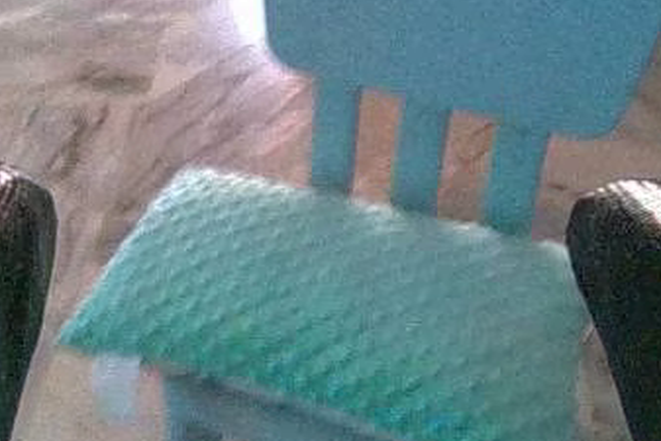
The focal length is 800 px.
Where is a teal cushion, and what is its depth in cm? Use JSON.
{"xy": [426, 332], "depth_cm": 63.0}
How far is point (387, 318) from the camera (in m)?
0.641
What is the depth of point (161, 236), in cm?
74.2
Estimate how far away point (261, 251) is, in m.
0.711
